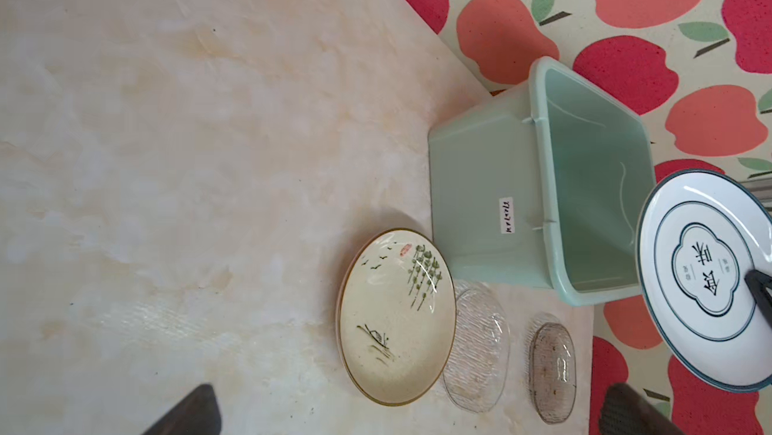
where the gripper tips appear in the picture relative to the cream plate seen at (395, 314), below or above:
below
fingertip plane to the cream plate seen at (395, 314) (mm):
291
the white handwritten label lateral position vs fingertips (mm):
right 111
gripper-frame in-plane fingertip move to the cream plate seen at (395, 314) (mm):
left 16; down 261
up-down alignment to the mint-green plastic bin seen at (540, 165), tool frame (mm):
down 85
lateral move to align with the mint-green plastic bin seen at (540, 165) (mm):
right 137
